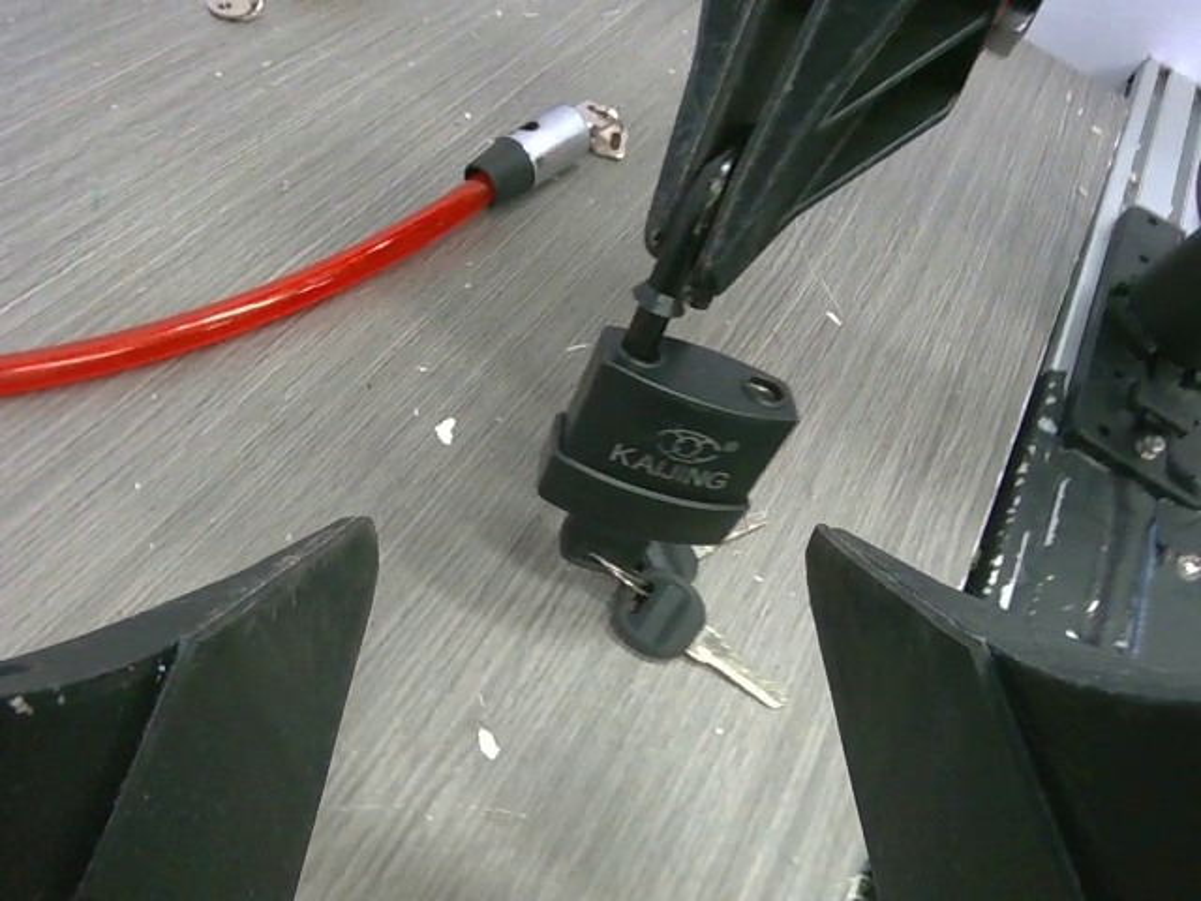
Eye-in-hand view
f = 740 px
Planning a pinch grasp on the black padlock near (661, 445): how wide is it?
around 5.2cm
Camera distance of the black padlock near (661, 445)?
around 17.9cm
